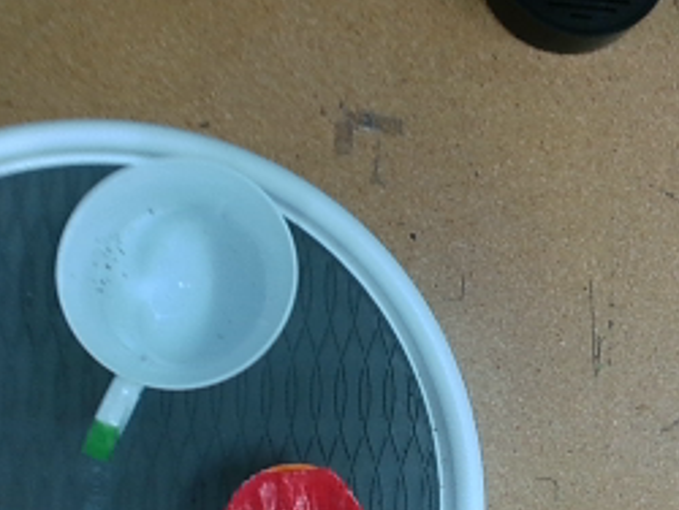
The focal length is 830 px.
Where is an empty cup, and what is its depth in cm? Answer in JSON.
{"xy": [175, 272], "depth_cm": 32.4}
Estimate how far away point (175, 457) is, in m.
0.33
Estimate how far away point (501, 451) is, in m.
0.52
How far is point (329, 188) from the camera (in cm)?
52.7
